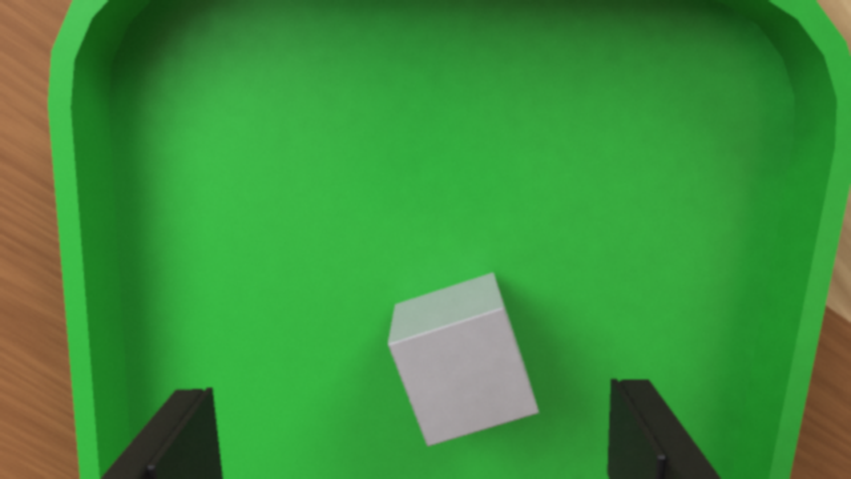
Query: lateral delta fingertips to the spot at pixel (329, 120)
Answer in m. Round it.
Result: left by 0.03 m
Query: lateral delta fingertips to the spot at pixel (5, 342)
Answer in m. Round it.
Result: left by 0.17 m
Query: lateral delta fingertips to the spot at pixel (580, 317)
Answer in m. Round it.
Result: right by 0.06 m
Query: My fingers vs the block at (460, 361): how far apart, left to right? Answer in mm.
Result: right by 13 mm
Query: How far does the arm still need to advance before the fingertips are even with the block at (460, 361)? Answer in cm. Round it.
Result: roughly 9 cm
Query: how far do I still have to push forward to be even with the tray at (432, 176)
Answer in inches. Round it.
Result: roughly 5 in
